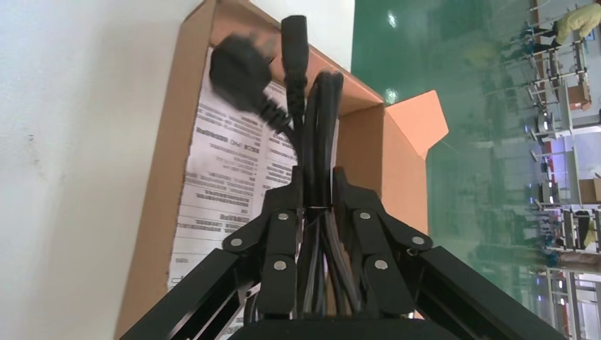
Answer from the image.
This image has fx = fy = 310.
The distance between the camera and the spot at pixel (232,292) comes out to 9 cm.
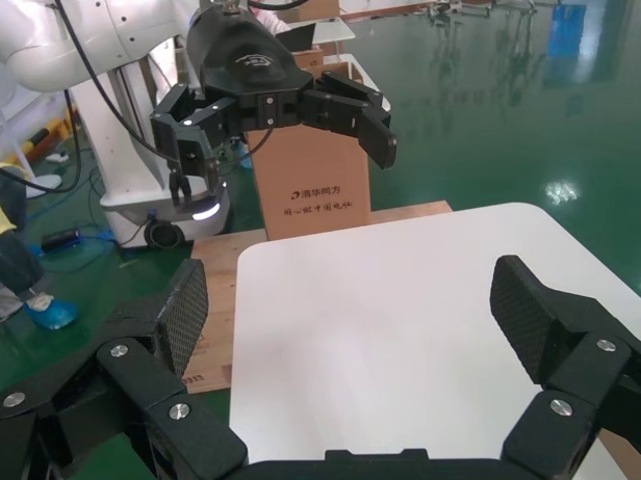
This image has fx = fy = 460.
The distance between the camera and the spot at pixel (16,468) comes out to 7 cm.
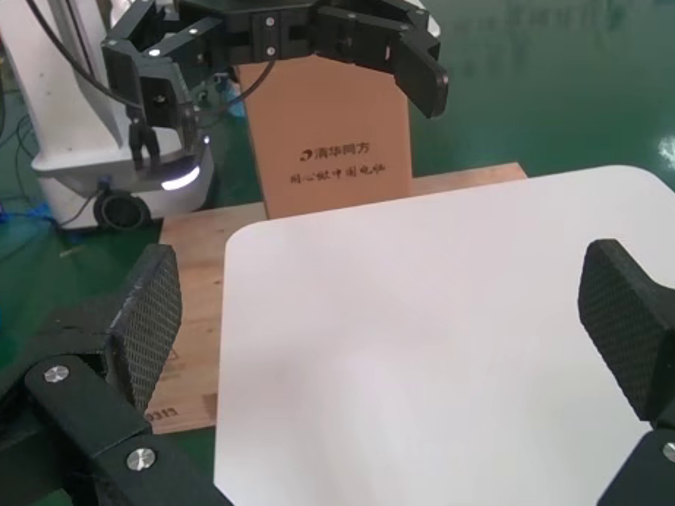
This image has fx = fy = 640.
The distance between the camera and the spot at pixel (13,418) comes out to 10 cm.
